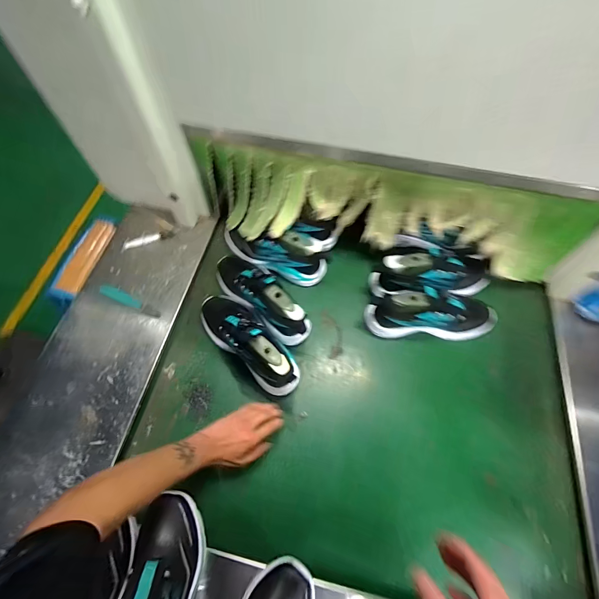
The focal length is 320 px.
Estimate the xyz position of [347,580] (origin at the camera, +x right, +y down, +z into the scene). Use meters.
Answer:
(0.078, 0.462, 0.534)

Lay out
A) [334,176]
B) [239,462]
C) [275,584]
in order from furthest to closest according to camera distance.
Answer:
[334,176] → [239,462] → [275,584]

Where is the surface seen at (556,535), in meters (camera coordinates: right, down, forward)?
(0.429, 0.395, 0.553)

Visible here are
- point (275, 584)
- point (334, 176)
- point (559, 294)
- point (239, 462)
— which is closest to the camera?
point (275, 584)

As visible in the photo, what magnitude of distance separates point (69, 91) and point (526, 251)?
1002mm

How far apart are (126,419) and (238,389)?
0.208m

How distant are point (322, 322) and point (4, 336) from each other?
1.489 meters

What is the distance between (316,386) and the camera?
65.5cm

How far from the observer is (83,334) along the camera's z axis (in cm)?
65.7

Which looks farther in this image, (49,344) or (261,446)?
(49,344)

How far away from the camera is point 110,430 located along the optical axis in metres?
0.571

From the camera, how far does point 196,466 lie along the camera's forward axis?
476 mm

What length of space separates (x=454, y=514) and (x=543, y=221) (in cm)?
55.4

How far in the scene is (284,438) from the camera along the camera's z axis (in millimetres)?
611

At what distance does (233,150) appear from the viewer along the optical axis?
615 millimetres

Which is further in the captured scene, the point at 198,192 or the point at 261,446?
the point at 198,192

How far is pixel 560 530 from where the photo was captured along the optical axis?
555mm

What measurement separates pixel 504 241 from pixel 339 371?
1.404 ft

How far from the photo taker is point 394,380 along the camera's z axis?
0.662 metres

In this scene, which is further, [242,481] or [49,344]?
[49,344]

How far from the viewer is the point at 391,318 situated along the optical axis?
63.3 centimetres

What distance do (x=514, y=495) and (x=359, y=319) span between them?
414mm

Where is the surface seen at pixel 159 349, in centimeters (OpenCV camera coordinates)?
(-29.1, 10.3, 64.7)
